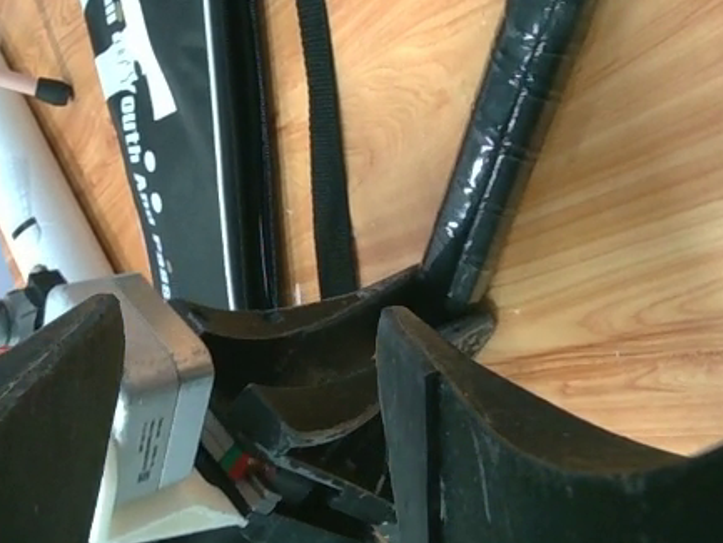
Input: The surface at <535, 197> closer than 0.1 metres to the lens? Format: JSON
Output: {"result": false}
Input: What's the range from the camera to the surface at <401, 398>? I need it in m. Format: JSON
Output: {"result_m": 0.114}
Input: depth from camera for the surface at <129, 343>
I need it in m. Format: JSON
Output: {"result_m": 0.158}
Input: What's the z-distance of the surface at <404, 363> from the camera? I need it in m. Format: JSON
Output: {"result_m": 0.112}
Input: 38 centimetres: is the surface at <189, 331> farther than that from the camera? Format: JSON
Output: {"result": false}
